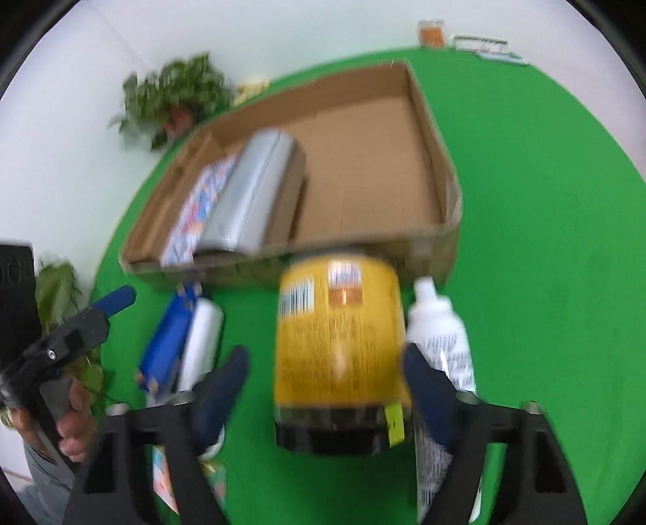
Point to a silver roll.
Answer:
[246, 194]

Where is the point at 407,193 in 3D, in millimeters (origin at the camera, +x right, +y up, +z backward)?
(81, 75, -218)

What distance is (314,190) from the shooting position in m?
0.264

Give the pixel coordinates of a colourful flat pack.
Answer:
[197, 210]

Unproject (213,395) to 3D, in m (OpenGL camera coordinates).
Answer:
(-0.037, -0.042, -0.071)

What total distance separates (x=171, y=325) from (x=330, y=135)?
1.009ft

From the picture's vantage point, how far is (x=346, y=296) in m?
0.125

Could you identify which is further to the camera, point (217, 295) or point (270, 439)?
point (217, 295)

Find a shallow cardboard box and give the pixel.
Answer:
(440,161)

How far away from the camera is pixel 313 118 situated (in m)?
0.332

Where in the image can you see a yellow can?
(338,339)

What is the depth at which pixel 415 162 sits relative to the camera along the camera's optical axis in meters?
0.229

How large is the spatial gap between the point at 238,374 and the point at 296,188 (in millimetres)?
198

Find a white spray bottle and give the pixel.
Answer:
[440,347]

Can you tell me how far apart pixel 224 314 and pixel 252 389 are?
0.088 metres

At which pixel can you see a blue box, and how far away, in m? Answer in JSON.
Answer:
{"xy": [169, 343], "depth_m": 0.220}

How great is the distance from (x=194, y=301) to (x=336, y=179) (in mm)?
204

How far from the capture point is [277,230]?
219 millimetres

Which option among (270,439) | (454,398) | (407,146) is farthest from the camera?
(407,146)

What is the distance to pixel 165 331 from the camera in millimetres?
229

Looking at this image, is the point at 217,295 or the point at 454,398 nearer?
the point at 454,398

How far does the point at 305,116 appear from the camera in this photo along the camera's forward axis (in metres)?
0.336

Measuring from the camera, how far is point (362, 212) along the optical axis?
0.750 feet
